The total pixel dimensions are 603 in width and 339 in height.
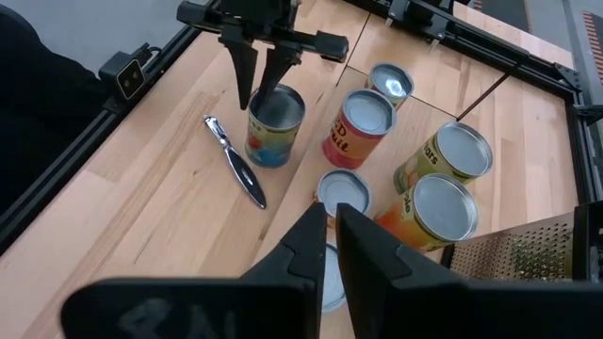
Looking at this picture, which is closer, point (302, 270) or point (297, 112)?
point (302, 270)

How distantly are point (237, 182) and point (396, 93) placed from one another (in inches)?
9.56

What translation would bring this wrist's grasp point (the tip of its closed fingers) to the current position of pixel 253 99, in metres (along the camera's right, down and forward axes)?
(-0.063, -0.099, 0.242)

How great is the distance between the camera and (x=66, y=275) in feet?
1.046

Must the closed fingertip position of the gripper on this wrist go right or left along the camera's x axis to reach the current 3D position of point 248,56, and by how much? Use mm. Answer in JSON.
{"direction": "left", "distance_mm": 65}

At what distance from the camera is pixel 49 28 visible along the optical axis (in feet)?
5.011

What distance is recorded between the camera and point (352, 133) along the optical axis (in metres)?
0.339

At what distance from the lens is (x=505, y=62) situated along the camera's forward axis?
2.128 feet

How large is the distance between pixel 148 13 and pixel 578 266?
6.825ft

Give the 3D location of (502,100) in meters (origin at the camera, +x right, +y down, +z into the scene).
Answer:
(0.408, -0.140, 0.611)

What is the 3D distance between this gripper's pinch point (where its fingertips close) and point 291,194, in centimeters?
26.0

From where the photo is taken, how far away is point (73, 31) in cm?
155.0

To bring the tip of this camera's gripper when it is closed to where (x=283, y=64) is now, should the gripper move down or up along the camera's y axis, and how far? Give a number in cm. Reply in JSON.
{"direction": "up", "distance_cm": 13.0}

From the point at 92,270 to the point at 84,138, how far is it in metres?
0.167

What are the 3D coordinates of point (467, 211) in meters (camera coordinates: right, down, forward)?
(0.160, 0.039, 0.290)

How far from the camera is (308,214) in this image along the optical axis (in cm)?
9.6

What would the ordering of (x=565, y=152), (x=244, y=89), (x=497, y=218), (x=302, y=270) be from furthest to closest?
1. (x=565, y=152)
2. (x=497, y=218)
3. (x=244, y=89)
4. (x=302, y=270)

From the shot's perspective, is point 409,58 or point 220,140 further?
point 409,58

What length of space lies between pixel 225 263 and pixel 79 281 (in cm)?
15.0

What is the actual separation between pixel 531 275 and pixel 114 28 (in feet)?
6.541

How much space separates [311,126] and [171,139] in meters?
0.203

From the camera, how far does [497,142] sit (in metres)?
0.552

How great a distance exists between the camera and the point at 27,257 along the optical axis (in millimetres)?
320

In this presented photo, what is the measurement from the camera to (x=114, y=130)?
16.08 inches

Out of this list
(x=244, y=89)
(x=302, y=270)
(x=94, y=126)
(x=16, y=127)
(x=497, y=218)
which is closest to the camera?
(x=302, y=270)

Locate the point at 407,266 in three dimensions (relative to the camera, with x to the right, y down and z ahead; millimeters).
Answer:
(23, 20, 64)

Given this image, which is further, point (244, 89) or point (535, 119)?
point (535, 119)
